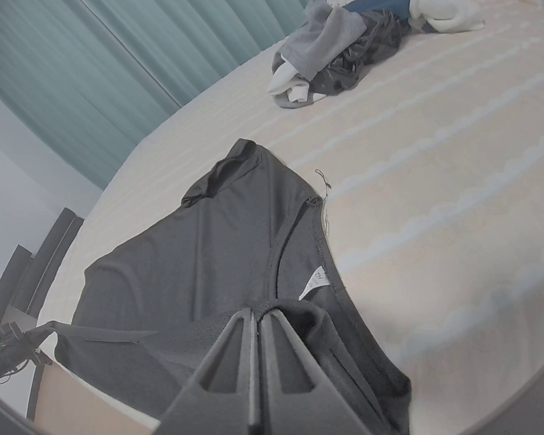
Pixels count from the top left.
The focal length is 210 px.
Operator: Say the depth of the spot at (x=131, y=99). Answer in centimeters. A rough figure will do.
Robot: 139 cm
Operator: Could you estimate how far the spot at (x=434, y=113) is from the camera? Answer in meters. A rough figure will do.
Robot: 0.20 m
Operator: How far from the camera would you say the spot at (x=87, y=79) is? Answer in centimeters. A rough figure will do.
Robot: 118 cm
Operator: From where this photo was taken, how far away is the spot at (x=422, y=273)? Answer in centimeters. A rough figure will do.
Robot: 14 cm
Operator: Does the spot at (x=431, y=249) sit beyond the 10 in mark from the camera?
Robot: no
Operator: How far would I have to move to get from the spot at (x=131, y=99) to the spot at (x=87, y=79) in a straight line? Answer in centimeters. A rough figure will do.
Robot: 46 cm
